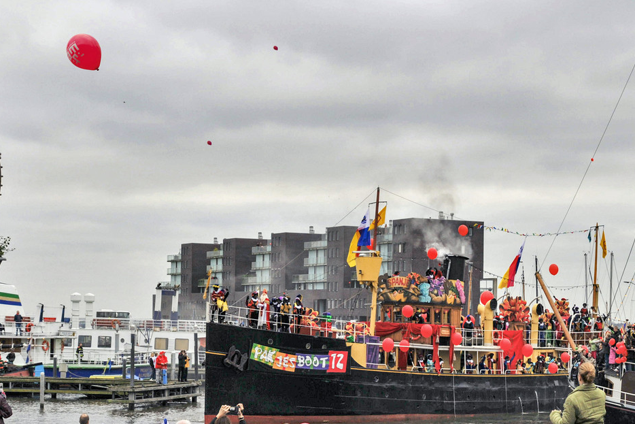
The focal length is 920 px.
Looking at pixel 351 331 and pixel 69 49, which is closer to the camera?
pixel 69 49

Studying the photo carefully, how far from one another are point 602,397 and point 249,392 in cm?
2148

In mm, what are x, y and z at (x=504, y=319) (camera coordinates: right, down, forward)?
(7667, 4399, 37645)

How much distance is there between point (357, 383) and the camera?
32.3 metres

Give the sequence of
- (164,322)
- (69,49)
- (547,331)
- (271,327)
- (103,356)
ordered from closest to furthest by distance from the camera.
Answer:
(69,49)
(271,327)
(547,331)
(103,356)
(164,322)

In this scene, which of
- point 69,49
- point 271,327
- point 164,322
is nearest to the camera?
point 69,49

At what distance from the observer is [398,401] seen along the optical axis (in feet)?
109

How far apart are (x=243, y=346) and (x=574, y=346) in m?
12.8

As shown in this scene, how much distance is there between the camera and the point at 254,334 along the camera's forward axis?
3100 centimetres

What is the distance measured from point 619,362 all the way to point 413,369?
759 centimetres

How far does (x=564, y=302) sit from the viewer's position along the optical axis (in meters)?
39.2

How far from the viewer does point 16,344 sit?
167ft

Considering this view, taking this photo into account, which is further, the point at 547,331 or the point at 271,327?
the point at 547,331

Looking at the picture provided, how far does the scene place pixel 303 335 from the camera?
104 ft

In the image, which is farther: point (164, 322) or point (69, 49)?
point (164, 322)

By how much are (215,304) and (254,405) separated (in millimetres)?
3647

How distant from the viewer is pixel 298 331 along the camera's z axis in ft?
106

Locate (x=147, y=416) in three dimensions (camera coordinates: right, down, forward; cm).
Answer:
(-669, 805, 3614)

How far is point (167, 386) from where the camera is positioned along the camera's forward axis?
134 feet

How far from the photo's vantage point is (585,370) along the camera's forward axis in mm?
10076

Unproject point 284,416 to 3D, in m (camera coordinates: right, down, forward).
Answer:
(-1.12, 6.91, 31.07)

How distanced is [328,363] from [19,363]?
935 inches

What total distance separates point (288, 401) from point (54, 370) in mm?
17140
